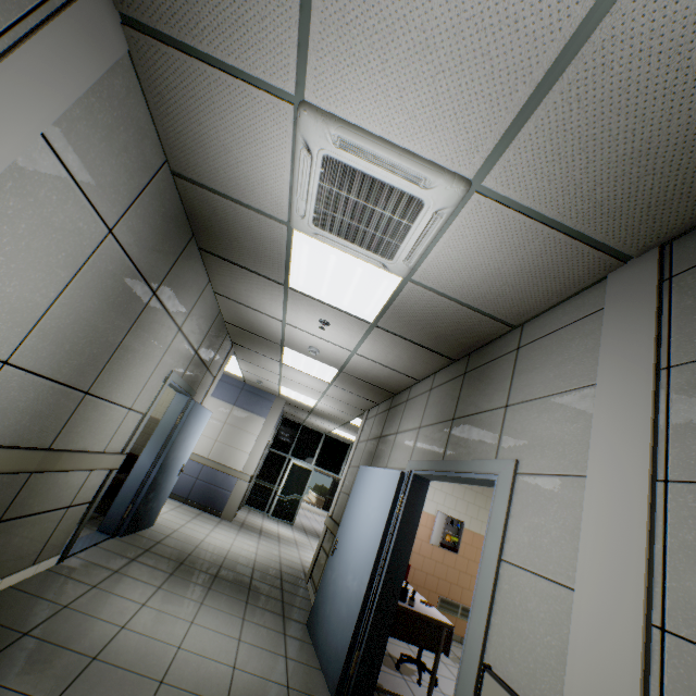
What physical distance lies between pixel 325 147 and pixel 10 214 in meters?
1.57

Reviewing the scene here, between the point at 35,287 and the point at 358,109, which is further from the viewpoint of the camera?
the point at 35,287

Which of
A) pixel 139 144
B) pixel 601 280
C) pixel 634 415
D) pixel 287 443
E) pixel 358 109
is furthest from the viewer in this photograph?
pixel 287 443

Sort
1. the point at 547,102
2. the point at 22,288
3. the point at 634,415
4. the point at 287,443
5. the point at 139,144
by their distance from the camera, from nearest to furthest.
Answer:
the point at 547,102 < the point at 634,415 < the point at 22,288 < the point at 139,144 < the point at 287,443

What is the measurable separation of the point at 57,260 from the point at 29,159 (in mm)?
571

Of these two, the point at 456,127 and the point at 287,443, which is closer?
the point at 456,127

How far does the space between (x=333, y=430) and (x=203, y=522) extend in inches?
202

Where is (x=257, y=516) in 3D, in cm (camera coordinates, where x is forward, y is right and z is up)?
(1098, -286, -530)

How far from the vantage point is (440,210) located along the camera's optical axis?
79.0 inches

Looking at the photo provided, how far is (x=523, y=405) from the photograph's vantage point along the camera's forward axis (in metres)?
2.35

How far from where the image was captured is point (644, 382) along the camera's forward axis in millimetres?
1537

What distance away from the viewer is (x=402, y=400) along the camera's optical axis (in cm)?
519

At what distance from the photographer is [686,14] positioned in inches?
42.3

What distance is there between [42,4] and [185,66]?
1.88 ft

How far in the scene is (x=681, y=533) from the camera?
3.96ft

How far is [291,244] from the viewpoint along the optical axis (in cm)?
295

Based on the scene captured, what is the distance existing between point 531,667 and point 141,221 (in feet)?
11.4

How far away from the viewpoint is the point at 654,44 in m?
1.16

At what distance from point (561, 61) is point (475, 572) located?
7871 mm

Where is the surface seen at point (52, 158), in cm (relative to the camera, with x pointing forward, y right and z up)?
(174, -148, 95)

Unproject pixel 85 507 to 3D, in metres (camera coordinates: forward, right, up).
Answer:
(3.63, -2.74, -1.66)

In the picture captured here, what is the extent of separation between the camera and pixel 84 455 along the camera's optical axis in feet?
10.1

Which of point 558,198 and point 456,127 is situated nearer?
point 456,127
